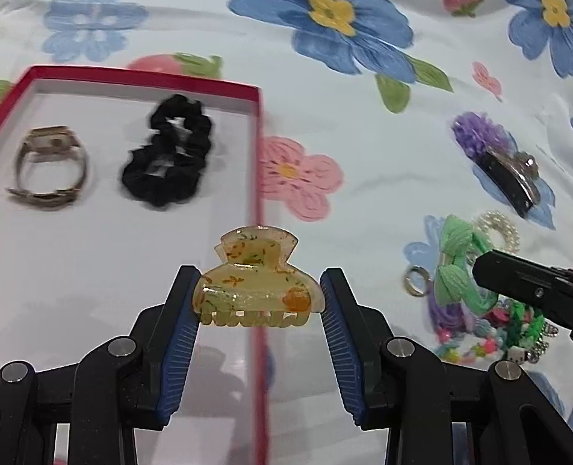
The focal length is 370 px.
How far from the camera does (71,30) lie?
0.949ft

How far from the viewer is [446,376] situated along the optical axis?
7.3cm

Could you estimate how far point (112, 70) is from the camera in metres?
0.266

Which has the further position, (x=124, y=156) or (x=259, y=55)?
(x=259, y=55)

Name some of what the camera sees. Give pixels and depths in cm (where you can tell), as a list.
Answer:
- green tie [455, 263]
- black scrunchie [168, 159]: 24.8 cm
- metal watch [49, 173]: 22.5 cm

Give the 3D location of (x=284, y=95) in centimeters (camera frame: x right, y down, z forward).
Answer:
(-0.1, -12.7, 33.1)

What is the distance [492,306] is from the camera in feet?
0.584

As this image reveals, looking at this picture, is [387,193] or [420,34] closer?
[387,193]

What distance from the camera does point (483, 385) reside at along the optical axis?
74mm

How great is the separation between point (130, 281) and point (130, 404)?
151 mm

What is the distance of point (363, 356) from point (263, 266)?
0.047 m

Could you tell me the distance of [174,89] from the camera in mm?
287

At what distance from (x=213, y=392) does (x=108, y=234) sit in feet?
0.385

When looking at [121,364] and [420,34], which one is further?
[420,34]

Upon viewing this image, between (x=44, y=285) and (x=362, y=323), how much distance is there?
0.608 feet

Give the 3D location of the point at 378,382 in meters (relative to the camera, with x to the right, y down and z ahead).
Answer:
(0.021, 0.034, 0.077)

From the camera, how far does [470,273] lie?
7.21 inches

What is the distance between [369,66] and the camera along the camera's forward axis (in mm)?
419
